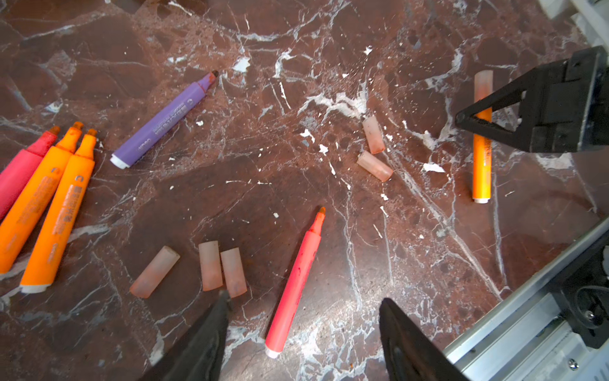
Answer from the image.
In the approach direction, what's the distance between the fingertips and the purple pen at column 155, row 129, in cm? ~13.4 centimetres.
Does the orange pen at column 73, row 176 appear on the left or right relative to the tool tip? Left.
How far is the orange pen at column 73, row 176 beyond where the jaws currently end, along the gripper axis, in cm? ~10.0 centimetres.
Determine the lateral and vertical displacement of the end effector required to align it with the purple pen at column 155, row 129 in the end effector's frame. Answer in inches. Left: 5.1 inches; up: 1.9 inches.
